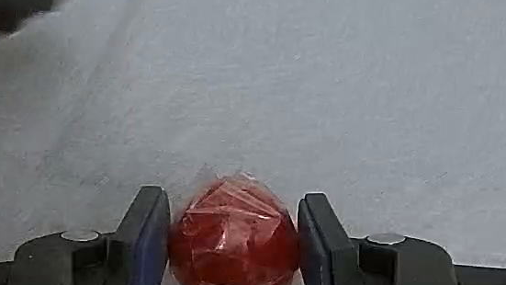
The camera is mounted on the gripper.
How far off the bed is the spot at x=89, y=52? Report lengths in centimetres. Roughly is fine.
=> It's 0 cm up.
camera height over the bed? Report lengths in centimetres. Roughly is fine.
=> It's 23 cm up.
